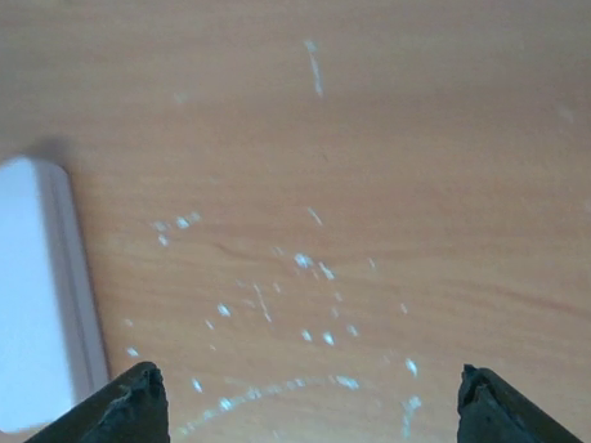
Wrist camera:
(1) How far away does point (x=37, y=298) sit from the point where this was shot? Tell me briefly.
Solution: 30.6 centimetres, roughly.
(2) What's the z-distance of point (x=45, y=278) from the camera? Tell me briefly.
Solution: Around 30.6 centimetres.
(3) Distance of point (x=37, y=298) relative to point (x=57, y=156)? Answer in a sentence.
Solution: They're about 10.2 centimetres apart.
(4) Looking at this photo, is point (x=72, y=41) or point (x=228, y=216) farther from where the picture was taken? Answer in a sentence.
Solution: Point (x=72, y=41) is further away.
